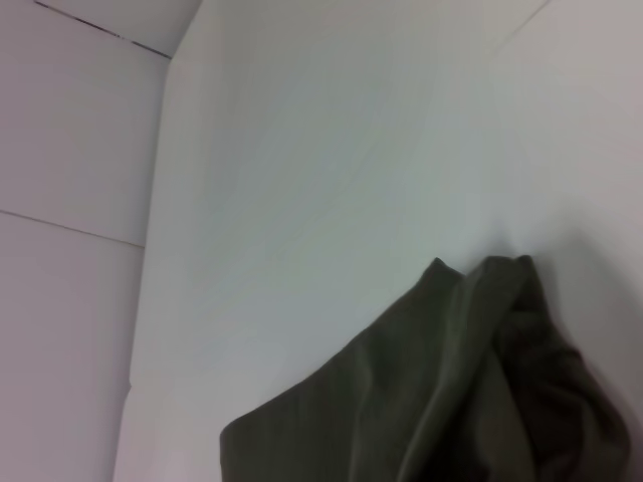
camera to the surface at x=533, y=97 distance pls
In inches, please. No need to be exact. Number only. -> 12
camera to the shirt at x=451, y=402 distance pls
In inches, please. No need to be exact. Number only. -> 9
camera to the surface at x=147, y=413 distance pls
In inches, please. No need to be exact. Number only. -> 28
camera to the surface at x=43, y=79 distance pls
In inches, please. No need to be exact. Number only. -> 38
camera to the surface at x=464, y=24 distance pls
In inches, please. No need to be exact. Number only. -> 14
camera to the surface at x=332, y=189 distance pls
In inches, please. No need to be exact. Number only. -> 18
